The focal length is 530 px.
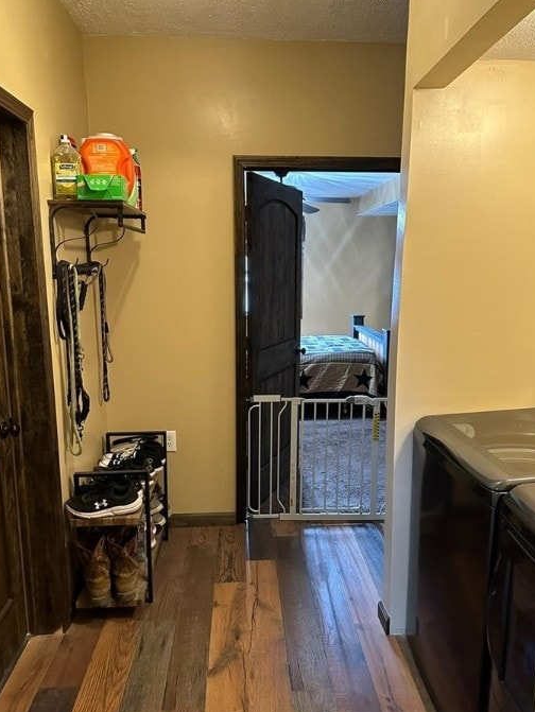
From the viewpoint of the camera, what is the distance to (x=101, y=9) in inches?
92.6

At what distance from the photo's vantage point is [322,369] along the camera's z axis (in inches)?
214

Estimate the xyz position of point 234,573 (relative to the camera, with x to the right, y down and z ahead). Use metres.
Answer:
(-0.16, 1.05, 2.55)

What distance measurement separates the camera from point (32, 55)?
195 centimetres

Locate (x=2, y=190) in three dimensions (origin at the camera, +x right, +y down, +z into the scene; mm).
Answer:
(-915, -571, 1874)

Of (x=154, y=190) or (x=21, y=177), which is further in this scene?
(x=154, y=190)

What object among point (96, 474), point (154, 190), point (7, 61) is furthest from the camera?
point (154, 190)

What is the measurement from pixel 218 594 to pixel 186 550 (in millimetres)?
435

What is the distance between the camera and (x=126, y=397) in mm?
2900

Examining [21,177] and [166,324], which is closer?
[21,177]

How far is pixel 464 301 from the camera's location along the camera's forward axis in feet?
6.39

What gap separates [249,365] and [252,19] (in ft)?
5.42

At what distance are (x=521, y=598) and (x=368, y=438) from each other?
10.8 ft

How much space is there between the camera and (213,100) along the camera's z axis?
2687 millimetres

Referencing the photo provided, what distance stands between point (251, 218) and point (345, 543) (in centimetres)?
181

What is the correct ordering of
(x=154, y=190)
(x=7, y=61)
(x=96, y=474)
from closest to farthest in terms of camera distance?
(x=7, y=61), (x=96, y=474), (x=154, y=190)

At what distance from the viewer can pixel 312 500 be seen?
3.35m

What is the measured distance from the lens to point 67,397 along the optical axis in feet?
7.22

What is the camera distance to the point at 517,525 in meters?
1.27

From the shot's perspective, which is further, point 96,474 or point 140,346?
point 140,346

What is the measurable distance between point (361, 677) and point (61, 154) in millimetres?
2259

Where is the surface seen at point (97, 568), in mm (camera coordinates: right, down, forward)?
(-693, 864, 2156)

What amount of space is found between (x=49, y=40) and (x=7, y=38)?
17.6 inches
